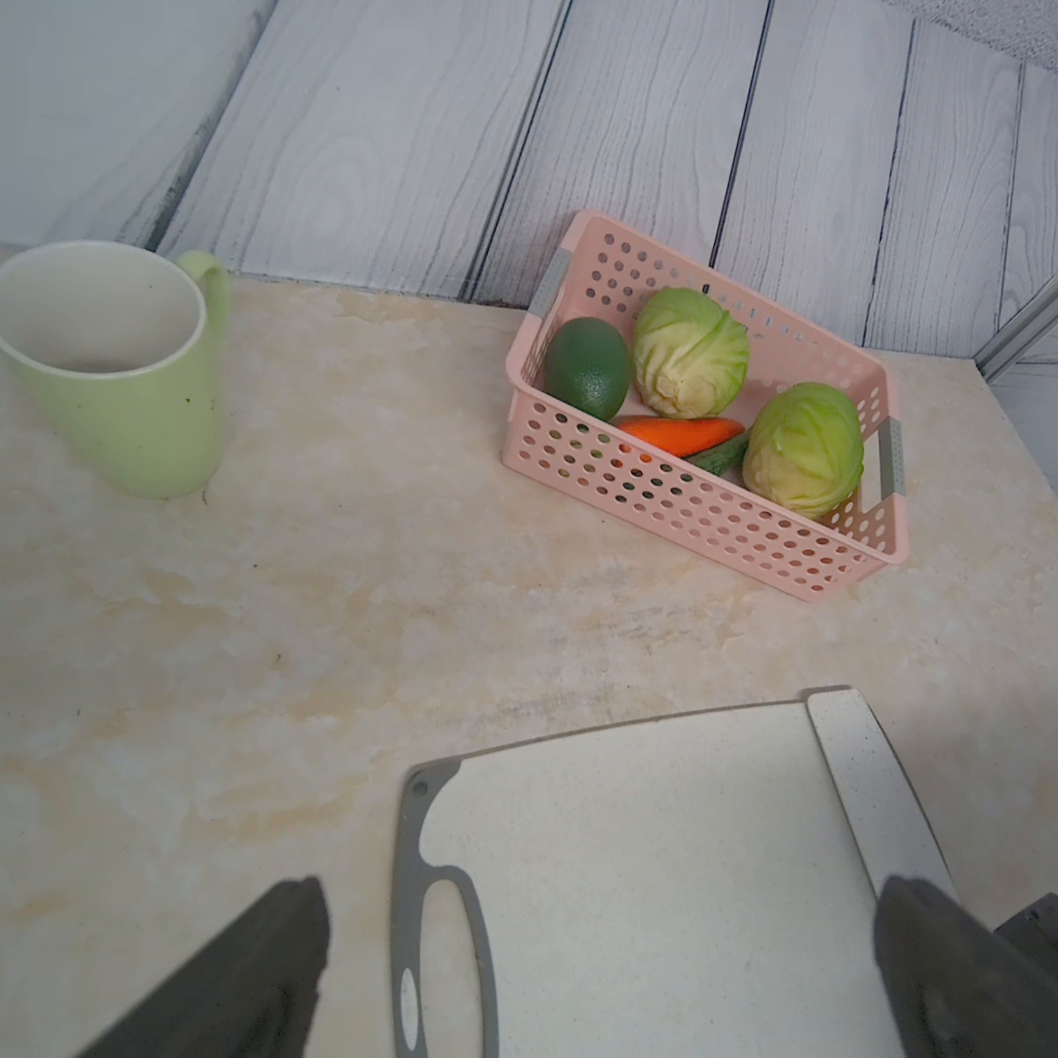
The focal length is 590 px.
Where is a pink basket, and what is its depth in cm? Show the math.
Pixel: (607, 270)
Edge pixels: (668, 537), (775, 305)
Span in the image = √((775 − 668)² + (537 − 305)²) = 255 px
True span ≈ 20.5 cm
Distance from the camera = focal length × true span ÷ span in the image = 590 × 20.5 ÷ 255 = 47.4 cm
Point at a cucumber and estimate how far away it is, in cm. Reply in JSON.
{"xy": [726, 450], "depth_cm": 47.1}
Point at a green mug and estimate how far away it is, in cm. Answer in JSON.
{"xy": [102, 321], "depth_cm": 29.0}
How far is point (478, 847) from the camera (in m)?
0.302
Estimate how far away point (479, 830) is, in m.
0.305
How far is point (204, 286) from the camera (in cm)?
30.5
